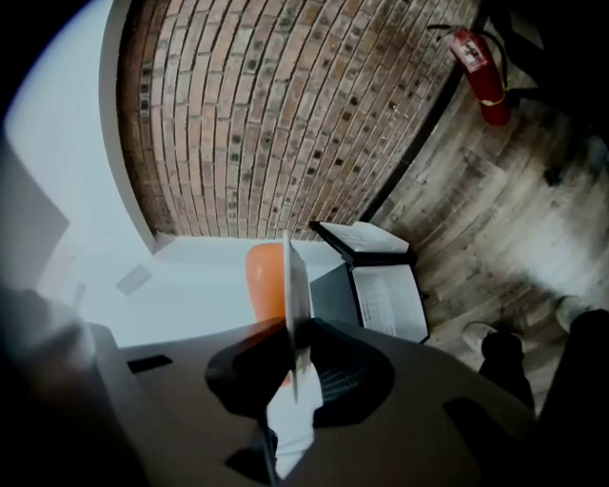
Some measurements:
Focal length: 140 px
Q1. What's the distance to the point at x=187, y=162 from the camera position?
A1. About 45.4cm

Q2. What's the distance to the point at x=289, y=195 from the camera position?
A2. About 71.3cm

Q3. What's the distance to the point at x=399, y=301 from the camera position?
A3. About 55.2cm

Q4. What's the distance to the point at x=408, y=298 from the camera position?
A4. About 56.7cm

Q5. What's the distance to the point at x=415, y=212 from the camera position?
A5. About 66.2cm

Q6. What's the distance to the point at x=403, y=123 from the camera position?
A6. About 49.1cm

